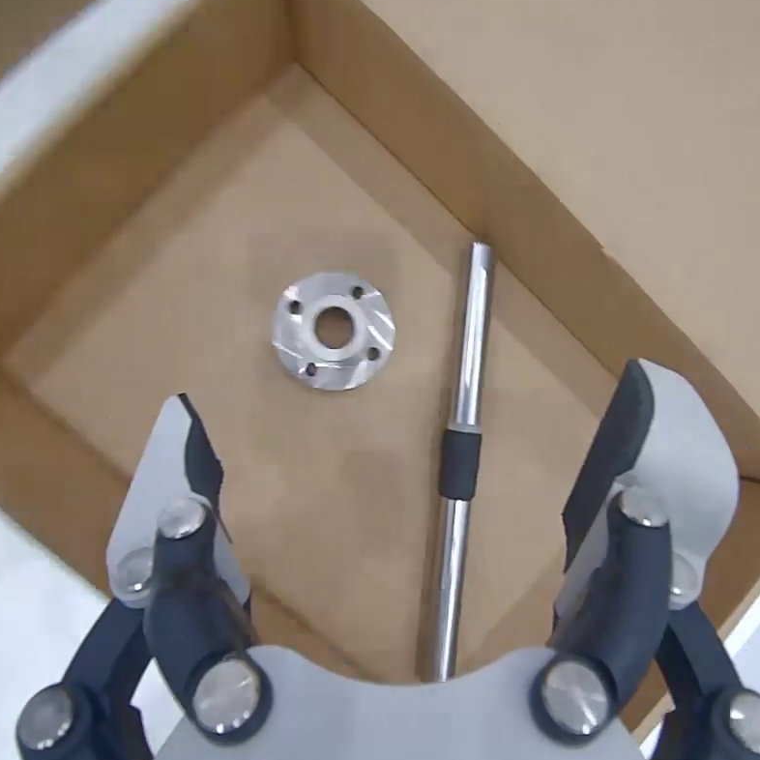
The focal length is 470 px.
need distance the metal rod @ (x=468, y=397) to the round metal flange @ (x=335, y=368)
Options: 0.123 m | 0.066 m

0.066 m

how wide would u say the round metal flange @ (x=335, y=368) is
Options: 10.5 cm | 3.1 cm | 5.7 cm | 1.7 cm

5.7 cm

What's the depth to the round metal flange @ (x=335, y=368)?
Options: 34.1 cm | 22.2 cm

22.2 cm

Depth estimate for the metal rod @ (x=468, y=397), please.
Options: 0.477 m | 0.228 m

0.228 m

